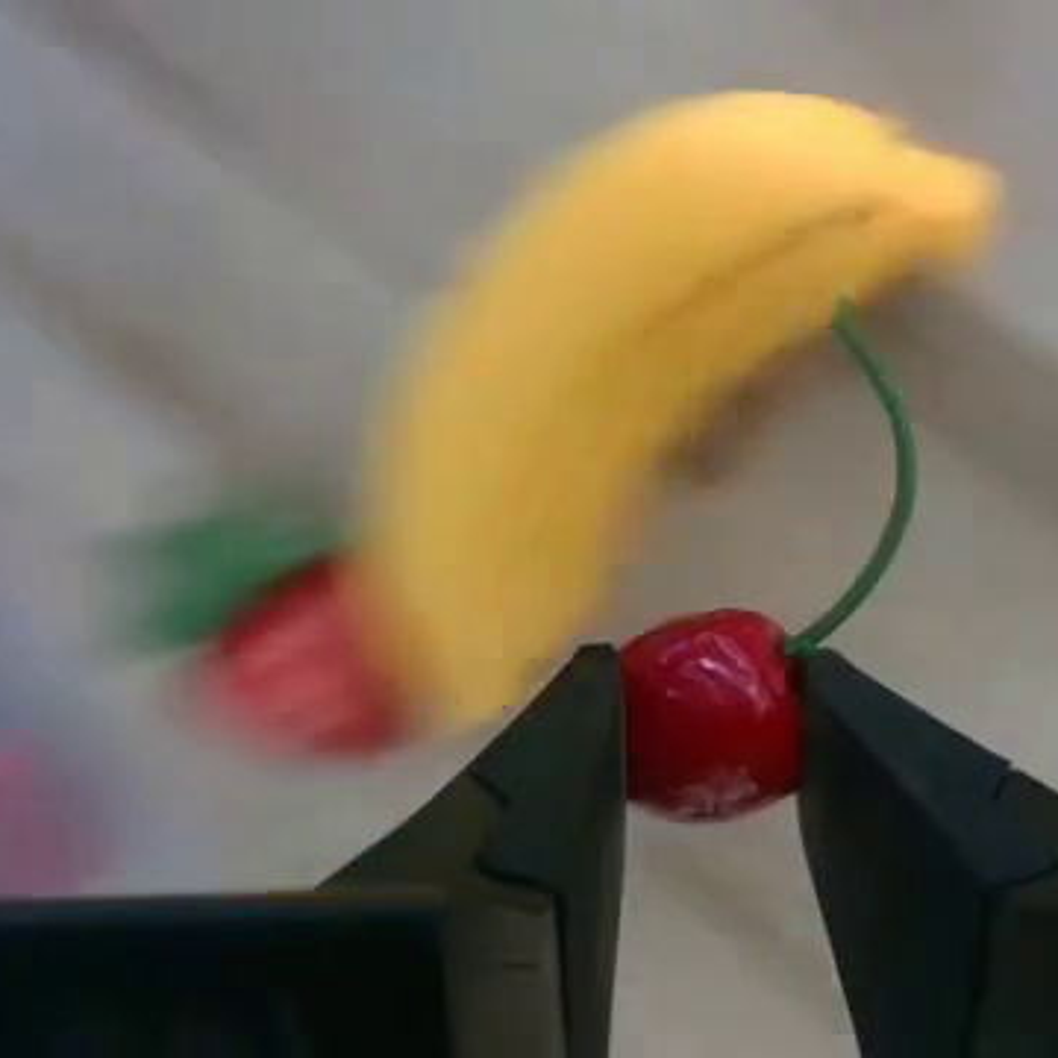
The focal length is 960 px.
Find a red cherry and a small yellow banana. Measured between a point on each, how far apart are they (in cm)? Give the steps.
Red cherry: pixel (712, 703), depth ≈ 9.8 cm
Small yellow banana: pixel (750, 204), depth ≈ 10.6 cm
Offset in the image plane ≈ 5.4 cm
Depth offset = 10.6 - 9.8 = 0.8 cm
Distance = √(offset in the image plane² + depth offset²) = √(5.4² + 0.8²) = 5.5 cm
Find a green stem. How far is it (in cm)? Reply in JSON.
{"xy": [900, 421], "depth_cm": 13.3}
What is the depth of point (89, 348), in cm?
15.8
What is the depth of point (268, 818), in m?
0.17
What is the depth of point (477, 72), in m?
0.14
